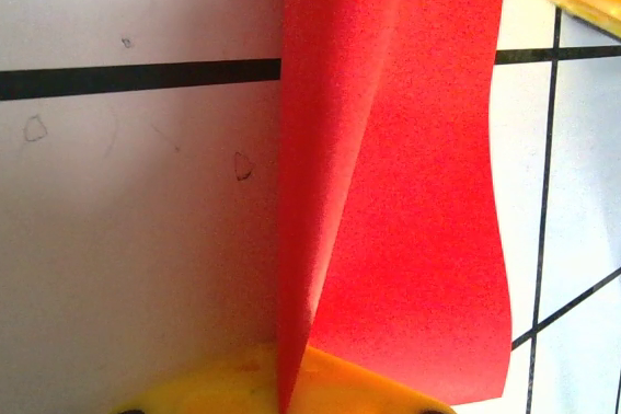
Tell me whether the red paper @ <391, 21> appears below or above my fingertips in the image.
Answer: Above
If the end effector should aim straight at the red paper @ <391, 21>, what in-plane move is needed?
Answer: Right 23 millimetres and up 67 millimetres
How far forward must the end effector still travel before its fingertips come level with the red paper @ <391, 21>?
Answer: 29 millimetres
